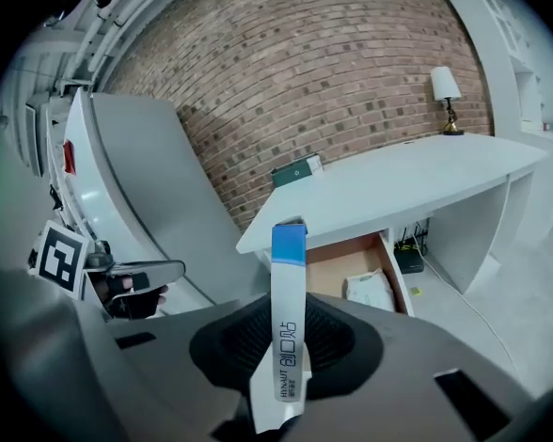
distance from camera to the box near [287, 299], in millimetres?
=> 93
From the camera, how far is the spot at [355, 297], in millimetres?
=> 311
What depth does the camera see the spot at [187, 145] at, in millimetres?
=> 748
What's farther from the viewpoint: the drawer near [346, 261] or the white packet near [370, 287]?
=> drawer
how far away is the spot at [338, 110] from the camera in this shot
Report lengths in millimetres.
=> 608
Give me the depth of the spot at [239, 290]. Report lengths in millimetres.
=> 812
How far from the white packet near [370, 287] is the box near [287, 299], in millimetres?
=> 354
